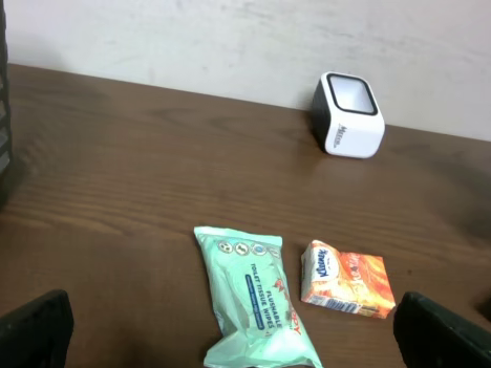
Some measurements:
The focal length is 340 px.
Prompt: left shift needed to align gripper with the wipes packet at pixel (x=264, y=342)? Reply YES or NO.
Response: NO

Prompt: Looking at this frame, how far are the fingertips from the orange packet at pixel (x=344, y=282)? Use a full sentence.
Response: The fingertips are 21.1 centimeters from the orange packet at pixel (x=344, y=282).

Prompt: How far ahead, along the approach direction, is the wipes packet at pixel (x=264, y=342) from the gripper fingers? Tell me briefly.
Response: 9.0 centimeters or so.

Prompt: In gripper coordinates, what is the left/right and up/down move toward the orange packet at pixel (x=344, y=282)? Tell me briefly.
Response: The gripper should go 9.4 centimeters right and 11.9 centimeters down.

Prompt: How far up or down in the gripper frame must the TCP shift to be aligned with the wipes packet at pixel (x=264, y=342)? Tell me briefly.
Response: A correction of 12.2 centimeters down.

